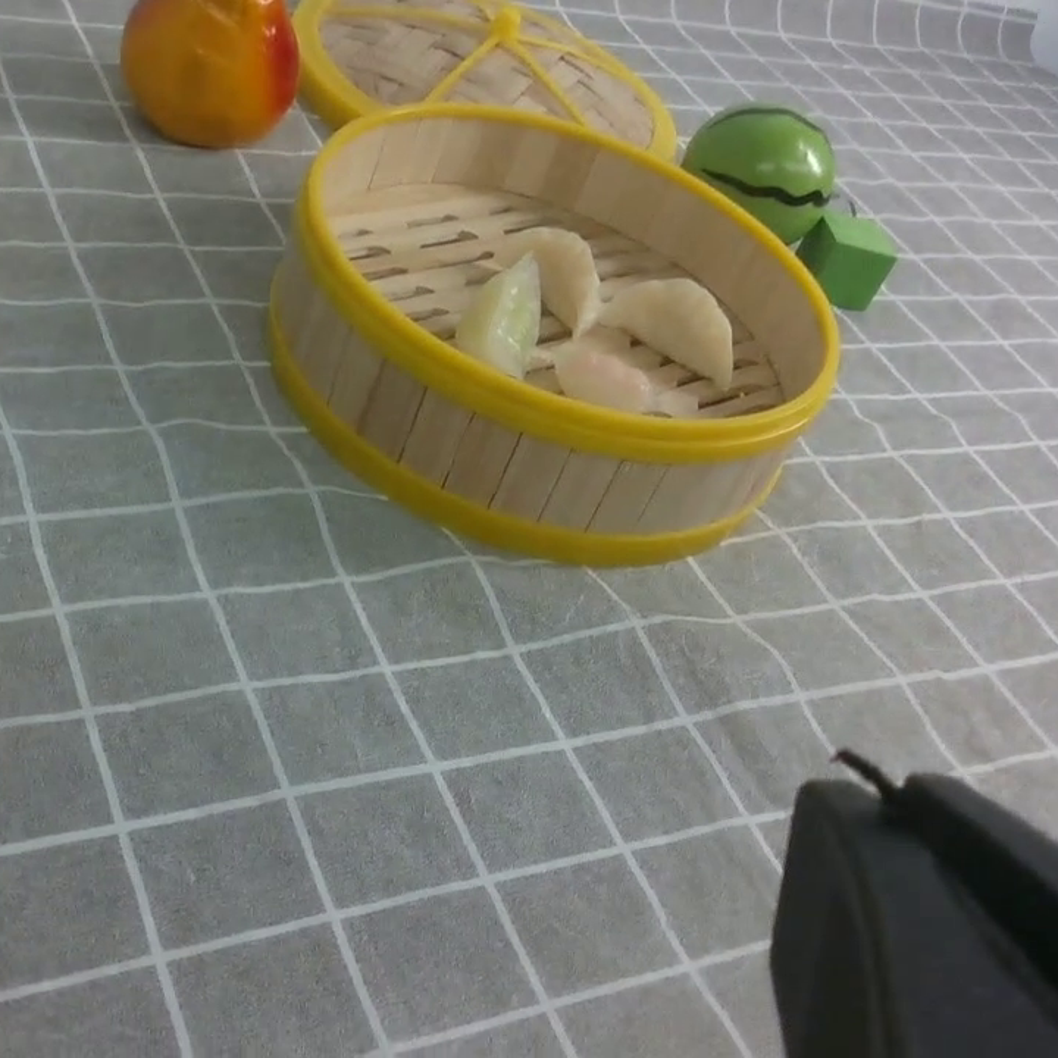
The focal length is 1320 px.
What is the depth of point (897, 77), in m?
1.088
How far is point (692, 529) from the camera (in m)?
0.510
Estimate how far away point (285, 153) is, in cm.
68.3
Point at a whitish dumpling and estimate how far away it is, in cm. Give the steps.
Pixel: (666, 310)
Edges: (623, 290), (732, 347)
Span in the image = sqrt((732 - 623)^2 + (347 - 290)^2) = 123 px
True span ≈ 5.1 cm
Distance from the camera = focal length * true span / span in the image = 1320 * 5.1 / 123 = 54.7 cm
